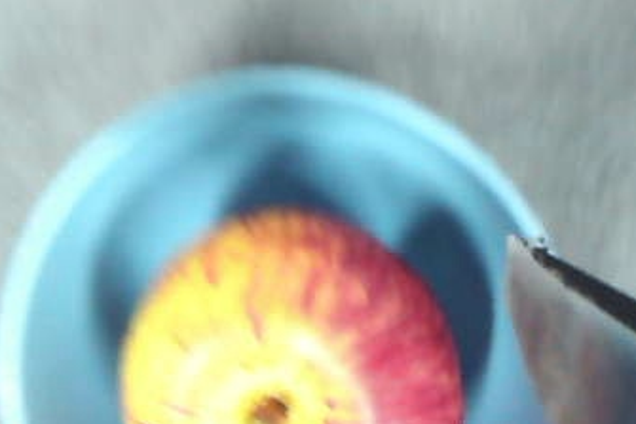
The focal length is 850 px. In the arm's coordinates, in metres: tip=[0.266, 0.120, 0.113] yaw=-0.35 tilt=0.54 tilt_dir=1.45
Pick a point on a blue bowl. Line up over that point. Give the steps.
Blue bowl: pixel (78, 310)
Spot straight below the gripper: (248, 256)
Error right in the picture ≈ -0.044 m
Error up in the picture ≈ -0.015 m
Picture right, in the arm's axes = (cos(yaw), sin(yaw)) = (cos(-0.35), sin(-0.35)) = (0.939, -0.343)
Picture up, in the arm's axes = (-sin(yaw), cos(yaw)) = (0.343, 0.939)
Move = error right · picture right + error up · picture up = -0.044 · (0.939, -0.343) + (-0.015) · (0.343, 0.939) = (-0.046, 0.001) m
Target = tip + move = (0.266, 0.120) + (-0.046, 0.001) = (0.220, 0.121) m
Distance to move = √((-0.046)² + 0.001²) = 0.046 m
Lined up before moving (within 0.02 m)? 0.046 ≥ 0.02, so no
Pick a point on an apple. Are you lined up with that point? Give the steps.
Apple: pixel (295, 375)
Spot straight below the gripper: (248, 256)
Error right in the picture ≈ 0.010 m
Error up in the picture ≈ -0.023 m
Picture right, in the arm's axes = (cos(yaw), sin(yaw)) = (cos(-0.35), sin(-0.35)) = (0.939, -0.343)
Picture up, in the arm's axes = (-sin(yaw), cos(yaw)) = (0.343, 0.939)
Move = error right · picture right + error up · picture up = 0.010 · (0.939, -0.343) + (-0.023) · (0.343, 0.939) = (0.002, -0.025) m
Target = tip + move = (0.266, 0.120) + (0.002, -0.025) = (0.268, 0.095) m
Distance to move = √(0.002² + (-0.025)²) = 0.025 m
Lined up (within 0.02 m)? 0.025 ≥ 0.02, so no
